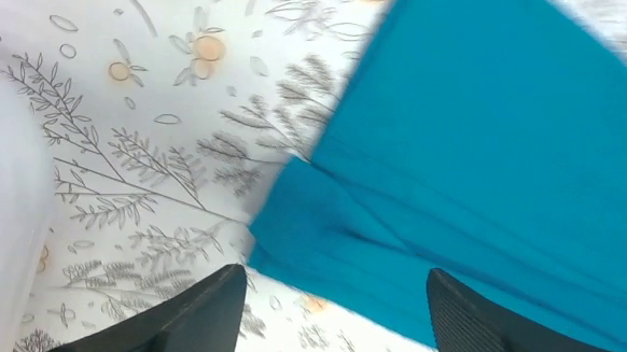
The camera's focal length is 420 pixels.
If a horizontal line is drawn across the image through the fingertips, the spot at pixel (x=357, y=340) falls below it.
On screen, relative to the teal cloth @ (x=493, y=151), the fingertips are lower.
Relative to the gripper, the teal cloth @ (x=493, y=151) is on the right.
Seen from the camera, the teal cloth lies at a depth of 0.237m.
